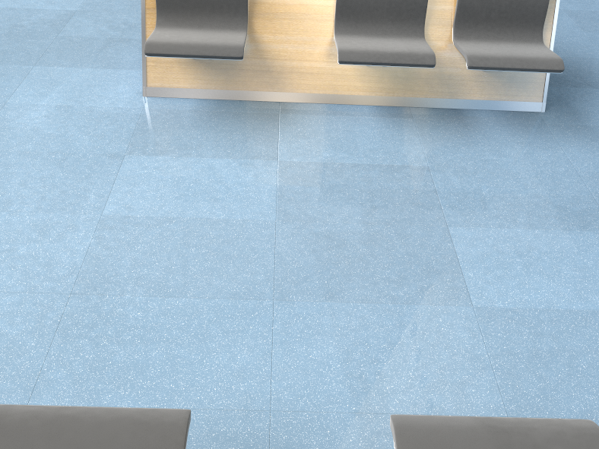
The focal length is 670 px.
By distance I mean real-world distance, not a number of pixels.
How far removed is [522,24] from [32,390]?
9.94ft

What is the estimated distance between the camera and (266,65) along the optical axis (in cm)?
372

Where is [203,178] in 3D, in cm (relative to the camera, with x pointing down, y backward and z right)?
(-21, -311, -44)

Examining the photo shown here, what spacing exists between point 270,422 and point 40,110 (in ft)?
7.61

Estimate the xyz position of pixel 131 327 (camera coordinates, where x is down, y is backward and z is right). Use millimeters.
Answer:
(355, -2341, -580)

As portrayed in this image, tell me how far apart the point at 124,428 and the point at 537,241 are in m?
1.96

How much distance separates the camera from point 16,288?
247 cm

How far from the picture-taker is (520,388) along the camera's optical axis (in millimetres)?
2212

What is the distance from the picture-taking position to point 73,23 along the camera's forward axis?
4587mm

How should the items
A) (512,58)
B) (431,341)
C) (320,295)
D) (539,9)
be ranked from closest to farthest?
1. (431,341)
2. (320,295)
3. (512,58)
4. (539,9)

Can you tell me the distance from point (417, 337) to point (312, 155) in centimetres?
126

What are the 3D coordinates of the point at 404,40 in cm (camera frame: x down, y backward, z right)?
(-99, -358, 56)

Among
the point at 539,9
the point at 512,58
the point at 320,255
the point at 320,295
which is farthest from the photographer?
the point at 539,9

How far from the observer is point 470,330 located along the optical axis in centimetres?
241

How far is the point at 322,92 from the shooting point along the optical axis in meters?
3.77

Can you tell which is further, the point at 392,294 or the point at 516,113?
the point at 516,113

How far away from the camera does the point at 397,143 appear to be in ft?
11.4

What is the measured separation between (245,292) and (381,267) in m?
0.55

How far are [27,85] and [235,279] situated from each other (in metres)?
2.05

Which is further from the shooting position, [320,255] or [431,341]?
[320,255]

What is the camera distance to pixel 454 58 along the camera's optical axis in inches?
147

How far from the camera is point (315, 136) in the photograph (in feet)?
11.4
